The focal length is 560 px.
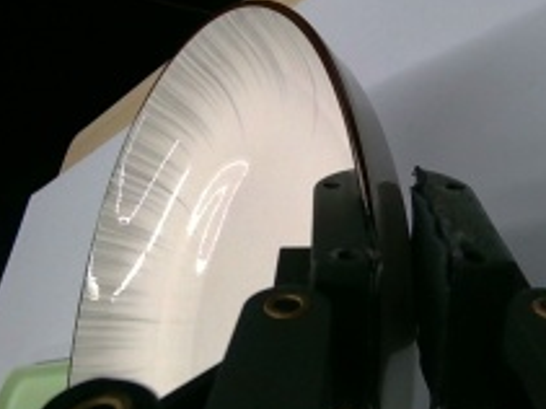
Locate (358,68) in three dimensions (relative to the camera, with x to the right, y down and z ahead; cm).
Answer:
(4.5, -7.2, 29.2)

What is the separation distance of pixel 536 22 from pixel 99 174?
18.16 inches

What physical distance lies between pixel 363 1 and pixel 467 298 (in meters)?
0.27

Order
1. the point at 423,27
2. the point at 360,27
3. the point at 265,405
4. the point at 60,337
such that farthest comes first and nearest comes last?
the point at 60,337 → the point at 360,27 → the point at 423,27 → the point at 265,405

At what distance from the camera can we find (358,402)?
0.244ft

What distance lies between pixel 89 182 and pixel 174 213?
1.408 ft

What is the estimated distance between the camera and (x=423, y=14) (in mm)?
265

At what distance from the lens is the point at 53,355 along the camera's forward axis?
505 mm

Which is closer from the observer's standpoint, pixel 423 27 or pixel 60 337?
pixel 423 27

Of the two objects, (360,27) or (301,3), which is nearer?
(360,27)

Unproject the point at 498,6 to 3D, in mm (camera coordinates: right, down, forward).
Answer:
(96, -85, 228)

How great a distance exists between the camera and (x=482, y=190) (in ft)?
0.66

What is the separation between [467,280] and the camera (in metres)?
0.07

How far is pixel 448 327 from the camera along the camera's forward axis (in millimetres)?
70

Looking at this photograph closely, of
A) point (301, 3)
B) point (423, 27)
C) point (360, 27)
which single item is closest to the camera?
point (423, 27)

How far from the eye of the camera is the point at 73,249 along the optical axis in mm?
559

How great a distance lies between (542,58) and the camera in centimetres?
20.2

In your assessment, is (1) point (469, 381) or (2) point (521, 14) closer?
(1) point (469, 381)

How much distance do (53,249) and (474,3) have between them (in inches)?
20.16

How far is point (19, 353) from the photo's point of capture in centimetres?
58.4

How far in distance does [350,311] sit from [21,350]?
0.58 meters

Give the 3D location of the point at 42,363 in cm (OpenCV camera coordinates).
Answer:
(-19.0, 13.2, 49.8)
